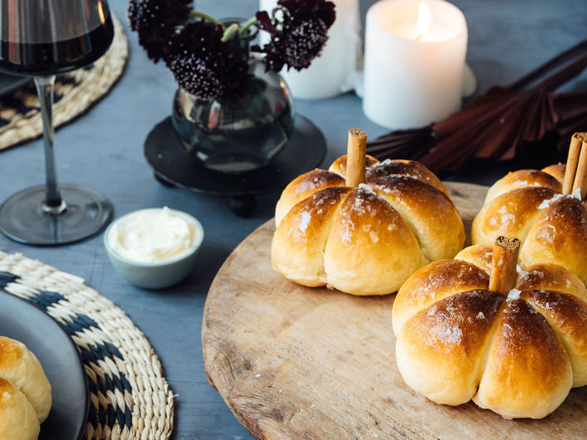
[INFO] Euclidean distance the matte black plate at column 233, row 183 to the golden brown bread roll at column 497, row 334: 26.9 centimeters
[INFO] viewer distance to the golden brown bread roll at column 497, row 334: 64.0 centimeters
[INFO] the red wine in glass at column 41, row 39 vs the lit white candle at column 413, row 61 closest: the red wine in glass
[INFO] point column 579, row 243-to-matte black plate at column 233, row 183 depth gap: 16.5 centimeters
